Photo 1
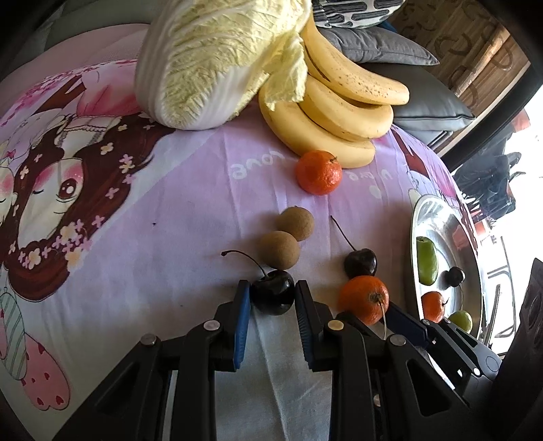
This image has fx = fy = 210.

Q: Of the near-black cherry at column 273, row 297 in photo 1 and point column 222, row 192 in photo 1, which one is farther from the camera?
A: point column 222, row 192 in photo 1
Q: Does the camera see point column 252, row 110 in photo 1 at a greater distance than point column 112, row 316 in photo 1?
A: yep
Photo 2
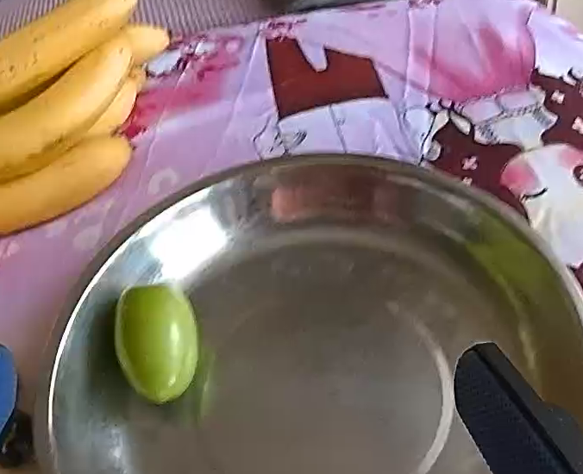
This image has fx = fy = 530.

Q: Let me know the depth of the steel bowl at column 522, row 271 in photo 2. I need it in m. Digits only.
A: 0.233
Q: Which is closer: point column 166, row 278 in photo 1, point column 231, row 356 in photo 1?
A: point column 231, row 356 in photo 1
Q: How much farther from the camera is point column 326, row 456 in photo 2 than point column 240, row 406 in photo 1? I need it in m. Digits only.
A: 0.114
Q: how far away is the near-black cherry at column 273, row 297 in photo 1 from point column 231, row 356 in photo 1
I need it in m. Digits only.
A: 0.051
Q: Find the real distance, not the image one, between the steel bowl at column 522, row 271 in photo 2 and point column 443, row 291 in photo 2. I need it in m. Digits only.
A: 0.041
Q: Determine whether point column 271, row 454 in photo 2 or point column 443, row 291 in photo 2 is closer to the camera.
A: point column 271, row 454 in photo 2
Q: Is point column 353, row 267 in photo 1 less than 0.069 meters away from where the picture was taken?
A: nope
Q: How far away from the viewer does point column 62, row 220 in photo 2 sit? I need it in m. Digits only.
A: 0.307
